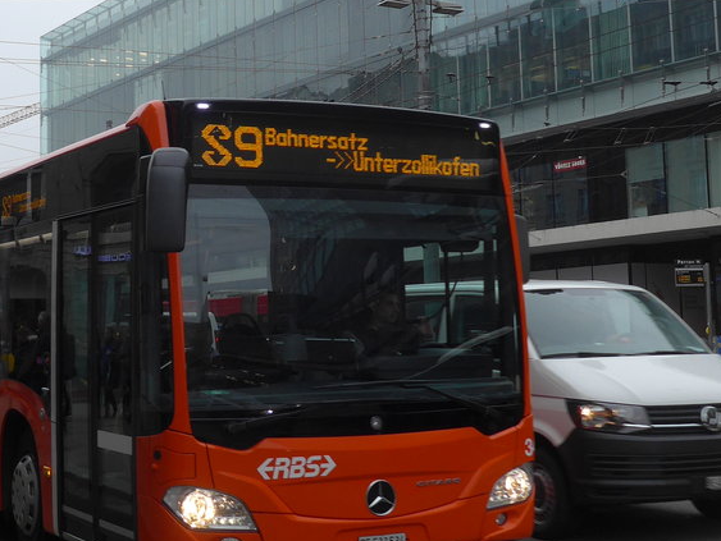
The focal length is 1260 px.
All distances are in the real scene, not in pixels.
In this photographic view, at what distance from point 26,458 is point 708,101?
96.8 feet

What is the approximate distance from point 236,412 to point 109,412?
36.0 inches

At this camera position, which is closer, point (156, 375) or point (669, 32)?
point (156, 375)

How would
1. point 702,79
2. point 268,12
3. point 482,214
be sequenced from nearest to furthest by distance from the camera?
1. point 482,214
2. point 702,79
3. point 268,12

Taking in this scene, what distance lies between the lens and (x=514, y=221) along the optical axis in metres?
7.53

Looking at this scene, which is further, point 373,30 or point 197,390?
point 373,30

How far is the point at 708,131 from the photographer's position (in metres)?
36.8

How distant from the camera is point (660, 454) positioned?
839 centimetres

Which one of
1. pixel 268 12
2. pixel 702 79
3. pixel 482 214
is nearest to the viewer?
pixel 482 214

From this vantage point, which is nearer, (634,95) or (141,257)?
(141,257)

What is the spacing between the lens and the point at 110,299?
6.82 meters

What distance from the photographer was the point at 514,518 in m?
7.17

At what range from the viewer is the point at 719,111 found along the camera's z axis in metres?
35.5

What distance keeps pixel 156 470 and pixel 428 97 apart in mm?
13987

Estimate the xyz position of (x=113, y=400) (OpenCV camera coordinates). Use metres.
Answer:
(-1.34, 0.71, 6.75)

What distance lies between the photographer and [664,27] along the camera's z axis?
36.1 meters

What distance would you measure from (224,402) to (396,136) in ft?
6.20

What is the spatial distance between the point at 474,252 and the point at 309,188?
1.11m

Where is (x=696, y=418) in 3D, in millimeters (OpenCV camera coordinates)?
(2200, 974, 8593)

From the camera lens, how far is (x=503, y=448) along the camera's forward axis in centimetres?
710

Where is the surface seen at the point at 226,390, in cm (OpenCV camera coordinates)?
(-68, 60, 629)

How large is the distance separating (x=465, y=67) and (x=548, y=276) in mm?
7641

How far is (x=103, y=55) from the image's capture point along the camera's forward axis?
5287 cm
